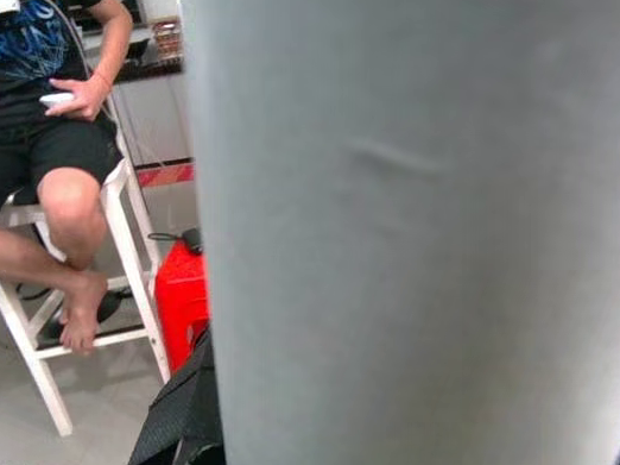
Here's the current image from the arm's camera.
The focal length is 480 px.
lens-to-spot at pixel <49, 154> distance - 42 inches
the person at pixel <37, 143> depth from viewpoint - 43 inches
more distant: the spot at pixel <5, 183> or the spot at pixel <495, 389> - the spot at pixel <5, 183>
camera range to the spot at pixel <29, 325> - 46 inches
